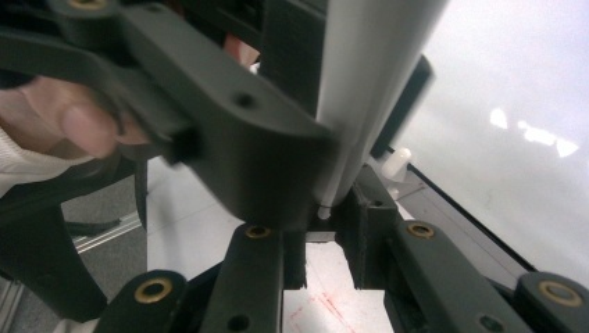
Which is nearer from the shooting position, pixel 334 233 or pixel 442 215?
pixel 334 233

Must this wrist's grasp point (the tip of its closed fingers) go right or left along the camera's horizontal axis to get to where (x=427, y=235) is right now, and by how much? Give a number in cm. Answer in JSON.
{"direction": "right", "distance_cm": 2.3}

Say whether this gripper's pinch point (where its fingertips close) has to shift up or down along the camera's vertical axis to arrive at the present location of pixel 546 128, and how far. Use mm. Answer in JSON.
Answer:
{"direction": "up", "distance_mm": 24}

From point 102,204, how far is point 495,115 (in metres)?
1.64

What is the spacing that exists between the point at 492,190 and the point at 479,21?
108 millimetres

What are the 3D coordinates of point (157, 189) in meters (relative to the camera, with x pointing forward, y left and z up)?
(0.285, 0.129, -0.022)

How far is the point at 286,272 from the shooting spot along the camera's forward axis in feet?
0.26

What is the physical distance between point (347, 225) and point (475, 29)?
0.17 meters

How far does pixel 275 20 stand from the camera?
9.9 centimetres

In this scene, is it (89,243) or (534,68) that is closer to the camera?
(534,68)

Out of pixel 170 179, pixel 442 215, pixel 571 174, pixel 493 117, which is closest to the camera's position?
pixel 571 174

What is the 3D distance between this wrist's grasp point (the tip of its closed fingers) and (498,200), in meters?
0.10

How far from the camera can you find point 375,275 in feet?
0.26

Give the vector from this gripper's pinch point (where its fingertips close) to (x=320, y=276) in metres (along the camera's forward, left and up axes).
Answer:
(0.073, -0.007, -0.062)

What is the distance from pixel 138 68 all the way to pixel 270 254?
2.61 inches

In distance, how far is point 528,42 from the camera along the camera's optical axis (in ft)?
0.52

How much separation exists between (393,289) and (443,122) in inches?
5.45

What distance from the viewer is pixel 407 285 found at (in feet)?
0.23

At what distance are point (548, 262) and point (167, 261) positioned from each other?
224mm

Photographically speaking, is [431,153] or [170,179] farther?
[170,179]

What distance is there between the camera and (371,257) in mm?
78

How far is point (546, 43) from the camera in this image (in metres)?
0.15

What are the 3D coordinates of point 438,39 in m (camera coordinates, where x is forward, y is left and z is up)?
(0.204, -0.098, 0.086)

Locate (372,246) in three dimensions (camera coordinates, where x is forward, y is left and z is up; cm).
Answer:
(7.7, -2.0, -2.1)

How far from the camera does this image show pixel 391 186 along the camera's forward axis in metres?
0.21

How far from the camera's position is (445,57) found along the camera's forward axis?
19.6 centimetres

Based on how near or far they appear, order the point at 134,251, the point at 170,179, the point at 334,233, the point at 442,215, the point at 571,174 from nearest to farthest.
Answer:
the point at 334,233 → the point at 571,174 → the point at 442,215 → the point at 170,179 → the point at 134,251
